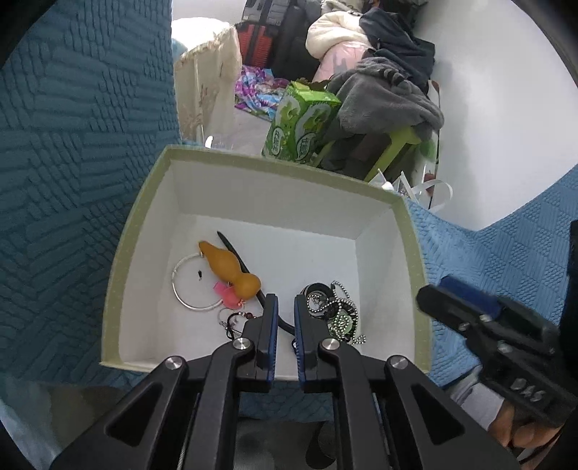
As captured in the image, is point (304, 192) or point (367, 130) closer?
point (304, 192)

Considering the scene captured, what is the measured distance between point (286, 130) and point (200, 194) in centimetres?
61.8

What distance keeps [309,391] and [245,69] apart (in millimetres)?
1509

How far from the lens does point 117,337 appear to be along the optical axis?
10.6 centimetres

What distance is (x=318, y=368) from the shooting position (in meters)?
0.071

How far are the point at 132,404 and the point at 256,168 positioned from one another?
7.53 inches

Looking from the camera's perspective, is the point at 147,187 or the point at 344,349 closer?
the point at 344,349

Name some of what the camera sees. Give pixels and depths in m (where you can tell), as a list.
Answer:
- orange gourd pendant [228, 268]: 0.220 m
- green carton [303, 123]: 0.704 m
- silver bangle [177, 289]

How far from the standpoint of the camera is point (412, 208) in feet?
1.297

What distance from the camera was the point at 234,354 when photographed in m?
0.072

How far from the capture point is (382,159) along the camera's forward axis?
680 mm

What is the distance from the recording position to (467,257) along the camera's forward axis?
1.377 feet

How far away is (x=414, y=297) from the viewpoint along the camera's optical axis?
181 mm

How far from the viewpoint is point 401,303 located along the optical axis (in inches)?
7.72

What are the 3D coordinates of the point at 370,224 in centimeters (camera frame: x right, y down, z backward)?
(10.7, -2.3, -26.5)

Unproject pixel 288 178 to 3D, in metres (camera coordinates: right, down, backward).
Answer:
(0.004, -0.060, -0.202)

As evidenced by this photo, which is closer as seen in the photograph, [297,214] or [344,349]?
[344,349]

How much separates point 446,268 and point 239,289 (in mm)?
400
